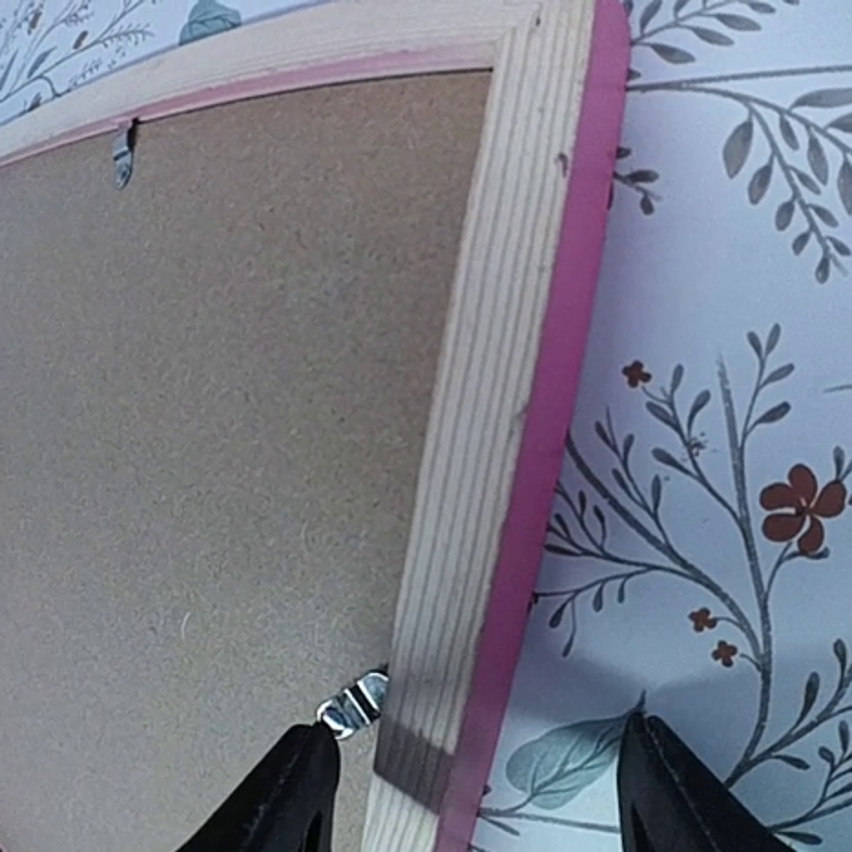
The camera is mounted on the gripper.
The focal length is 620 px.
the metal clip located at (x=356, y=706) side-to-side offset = Left 2.2 centimetres.
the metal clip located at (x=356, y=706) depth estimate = 11.0 centimetres.
